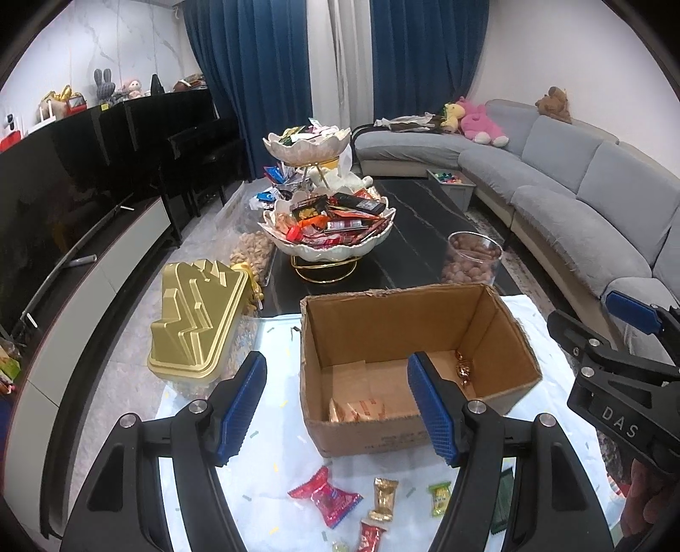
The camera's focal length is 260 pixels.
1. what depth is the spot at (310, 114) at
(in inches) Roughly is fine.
The camera is 79 inches from the spot at (310, 114).
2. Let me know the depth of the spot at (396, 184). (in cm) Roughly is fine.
Its depth is about 94 centimetres.
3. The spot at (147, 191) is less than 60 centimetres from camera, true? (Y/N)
N
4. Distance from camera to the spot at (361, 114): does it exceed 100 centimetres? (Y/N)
Y
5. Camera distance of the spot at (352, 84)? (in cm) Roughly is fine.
I'd say 191 centimetres.
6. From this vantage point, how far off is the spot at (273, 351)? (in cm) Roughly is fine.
I'd estimate 42 centimetres.
